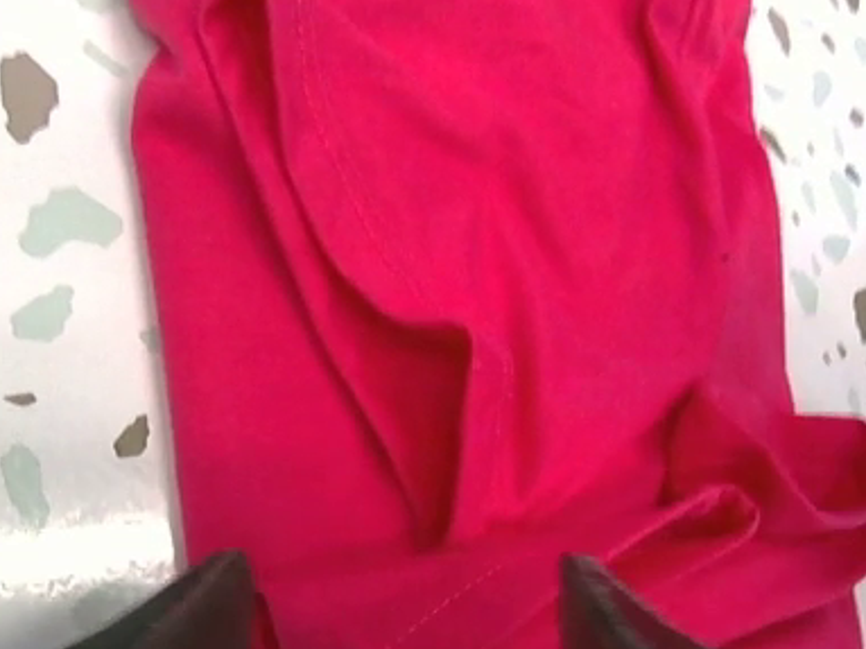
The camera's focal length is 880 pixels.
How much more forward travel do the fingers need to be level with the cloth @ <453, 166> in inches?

Around 5.2 in

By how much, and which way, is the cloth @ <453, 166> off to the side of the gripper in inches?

0.4 in right

